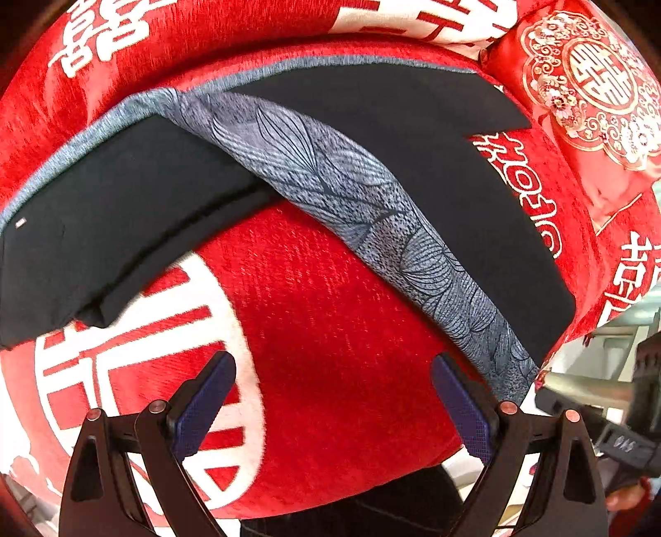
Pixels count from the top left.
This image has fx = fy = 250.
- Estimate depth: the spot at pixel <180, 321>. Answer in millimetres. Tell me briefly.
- Somewhere near 148 millimetres.
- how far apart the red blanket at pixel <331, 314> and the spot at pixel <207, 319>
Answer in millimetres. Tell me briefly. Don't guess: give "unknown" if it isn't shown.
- I get 82 millimetres.
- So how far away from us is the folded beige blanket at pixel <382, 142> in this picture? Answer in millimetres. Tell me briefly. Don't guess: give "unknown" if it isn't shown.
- unknown
